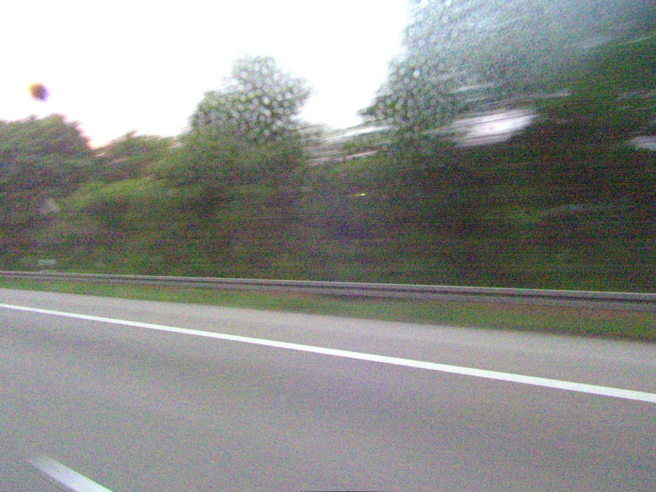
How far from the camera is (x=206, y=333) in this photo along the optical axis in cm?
789

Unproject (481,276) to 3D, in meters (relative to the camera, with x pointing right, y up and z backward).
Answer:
(5.29, -1.01, -13.64)

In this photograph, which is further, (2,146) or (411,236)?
(2,146)

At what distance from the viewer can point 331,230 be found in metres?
15.9

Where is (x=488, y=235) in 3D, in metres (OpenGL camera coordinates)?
(5.92, 0.38, -14.62)

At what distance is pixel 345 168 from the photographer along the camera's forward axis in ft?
48.9

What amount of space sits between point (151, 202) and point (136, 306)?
11.4 metres

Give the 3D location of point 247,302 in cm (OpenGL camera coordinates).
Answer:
(-241, -165, -1223)

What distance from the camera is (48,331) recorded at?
8.43 metres

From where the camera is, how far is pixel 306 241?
51.3ft

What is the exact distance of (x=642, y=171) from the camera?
41.3 feet

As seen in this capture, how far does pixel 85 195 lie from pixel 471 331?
2577cm

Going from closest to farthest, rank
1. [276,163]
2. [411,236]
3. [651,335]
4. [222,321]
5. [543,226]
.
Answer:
[651,335] < [222,321] < [543,226] < [411,236] < [276,163]

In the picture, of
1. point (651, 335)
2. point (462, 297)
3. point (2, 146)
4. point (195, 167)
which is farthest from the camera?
point (2, 146)

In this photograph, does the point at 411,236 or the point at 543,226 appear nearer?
the point at 543,226

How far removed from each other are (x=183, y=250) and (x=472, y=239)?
13432 mm

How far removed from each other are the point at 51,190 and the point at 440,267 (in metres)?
28.4

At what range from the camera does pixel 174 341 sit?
23.8 ft

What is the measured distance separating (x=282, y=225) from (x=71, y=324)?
8.56 m

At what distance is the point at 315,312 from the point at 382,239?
528cm

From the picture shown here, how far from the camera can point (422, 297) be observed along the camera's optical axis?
888 centimetres

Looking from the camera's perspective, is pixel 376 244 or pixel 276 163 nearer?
pixel 376 244

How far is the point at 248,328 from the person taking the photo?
838 cm
